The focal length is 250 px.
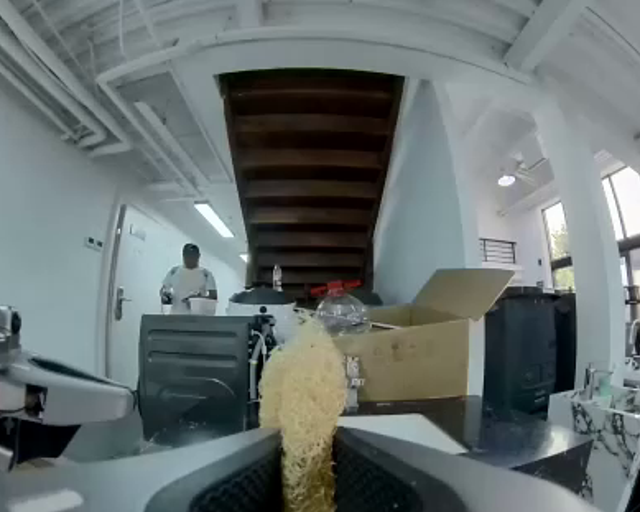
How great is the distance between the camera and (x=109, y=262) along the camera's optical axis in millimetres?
2049

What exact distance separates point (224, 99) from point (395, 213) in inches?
61.91

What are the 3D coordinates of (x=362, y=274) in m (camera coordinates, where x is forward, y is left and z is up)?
(2.768, -0.480, -0.196)

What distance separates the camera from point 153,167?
247.4cm

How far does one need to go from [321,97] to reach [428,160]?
33.03 inches

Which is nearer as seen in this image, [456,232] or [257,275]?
[456,232]

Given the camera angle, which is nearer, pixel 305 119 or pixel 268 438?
pixel 268 438

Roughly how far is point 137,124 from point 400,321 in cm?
229.6

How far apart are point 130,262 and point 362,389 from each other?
2790mm

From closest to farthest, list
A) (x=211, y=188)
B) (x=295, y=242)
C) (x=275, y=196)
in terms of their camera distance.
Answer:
(x=275, y=196) → (x=295, y=242) → (x=211, y=188)

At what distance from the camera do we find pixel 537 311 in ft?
3.55

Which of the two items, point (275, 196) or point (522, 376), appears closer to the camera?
point (522, 376)

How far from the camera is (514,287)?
1101 mm

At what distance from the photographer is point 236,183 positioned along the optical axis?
2.06 m

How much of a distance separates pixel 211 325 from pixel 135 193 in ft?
8.22

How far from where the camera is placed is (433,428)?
0.51 m

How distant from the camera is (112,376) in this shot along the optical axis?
6.052ft

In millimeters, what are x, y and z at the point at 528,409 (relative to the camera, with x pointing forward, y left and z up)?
(924, -1122, -747)

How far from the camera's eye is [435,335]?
76.7cm

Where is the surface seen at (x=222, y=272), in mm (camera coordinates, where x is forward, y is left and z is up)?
(4042, 1640, -245)

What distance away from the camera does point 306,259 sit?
2682mm

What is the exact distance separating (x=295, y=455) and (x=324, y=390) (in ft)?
0.09

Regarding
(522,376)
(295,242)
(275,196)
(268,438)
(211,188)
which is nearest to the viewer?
(268,438)
